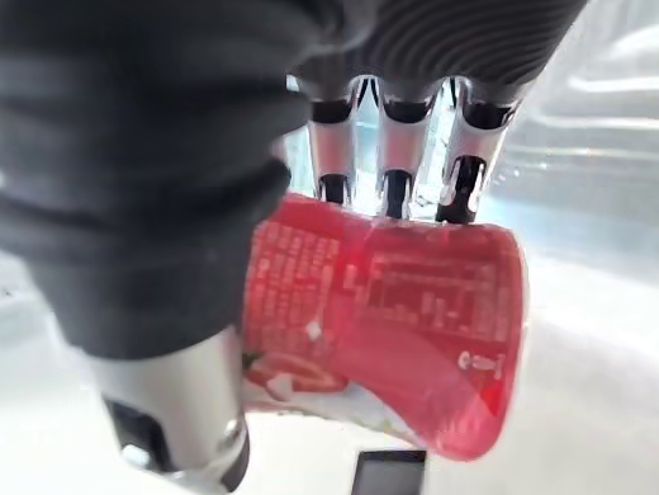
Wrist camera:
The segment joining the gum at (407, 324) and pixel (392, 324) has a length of 0.4 centimeters.
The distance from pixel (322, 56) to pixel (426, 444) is 9.6 centimeters.
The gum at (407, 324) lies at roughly 9.3 centimeters from the camera.
